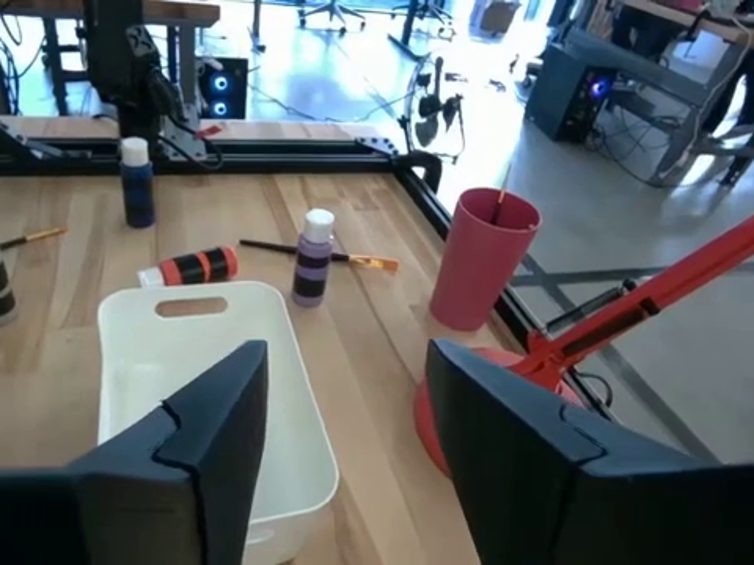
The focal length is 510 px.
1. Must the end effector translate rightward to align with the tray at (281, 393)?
No.
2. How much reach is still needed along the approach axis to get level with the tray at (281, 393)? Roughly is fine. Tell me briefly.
Estimated 24 cm.
